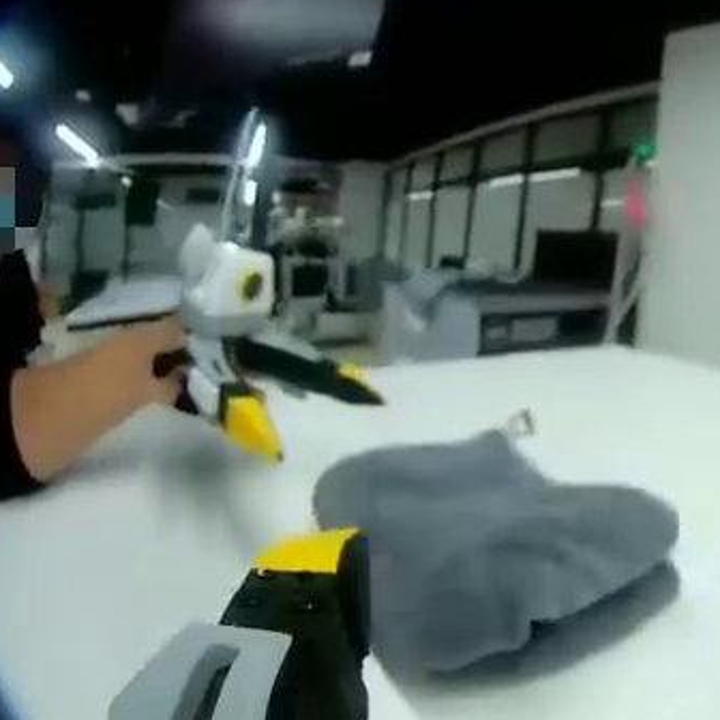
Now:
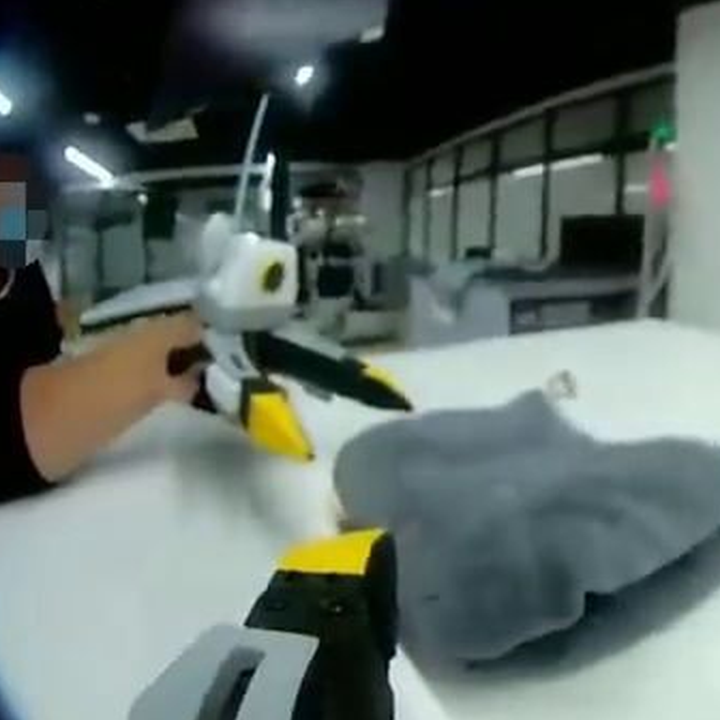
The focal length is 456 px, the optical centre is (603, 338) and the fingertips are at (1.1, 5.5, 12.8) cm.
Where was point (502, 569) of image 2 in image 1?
[464, 592]
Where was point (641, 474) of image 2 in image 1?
[586, 514]
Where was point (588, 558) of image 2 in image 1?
[535, 589]
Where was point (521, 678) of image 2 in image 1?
[479, 687]
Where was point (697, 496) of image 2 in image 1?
[634, 538]
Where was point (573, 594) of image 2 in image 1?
[523, 619]
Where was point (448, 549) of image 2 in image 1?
[418, 575]
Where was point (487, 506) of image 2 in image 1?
[452, 537]
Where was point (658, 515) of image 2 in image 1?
[598, 554]
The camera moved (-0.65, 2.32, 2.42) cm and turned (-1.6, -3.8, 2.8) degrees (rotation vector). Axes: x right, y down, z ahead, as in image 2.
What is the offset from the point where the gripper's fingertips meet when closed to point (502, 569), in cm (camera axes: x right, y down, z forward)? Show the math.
In image 1: (464, 592)
Lens distortion: too large to triangulate
Depth ≈ 13.8 cm
Right of the camera ≈ -3.4 cm
Down from the camera ≈ 7.9 cm
From the fingertips = (right, down, depth) − fingertips = (-3.4, 7.9, 13.8) − (1.1, 5.5, 12.8) = (-4.5, 2.4, 1.0) cm
Is that point where the fingertips would close? no
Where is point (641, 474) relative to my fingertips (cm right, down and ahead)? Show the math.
In image 1: (586, 514)
Lens distortion: too large to triangulate
Depth ≈ 20.1 cm
Right of the camera ≈ 1.7 cm
Down from the camera ≈ 6.2 cm
From the fingertips = (right, down, depth) − fingertips = (1.7, 6.2, 20.1) − (1.1, 5.5, 12.8) = (0.6, 0.7, 7.3) cm
Is that point where the fingertips would close? no
